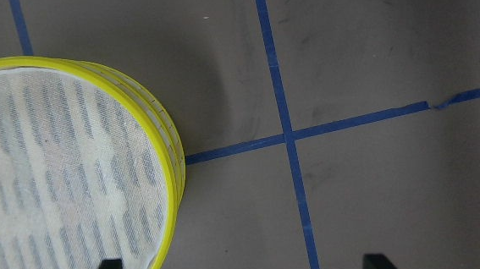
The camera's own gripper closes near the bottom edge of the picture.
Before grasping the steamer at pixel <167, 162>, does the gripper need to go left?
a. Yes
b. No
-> a
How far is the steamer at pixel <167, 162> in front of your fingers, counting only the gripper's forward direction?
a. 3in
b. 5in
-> b
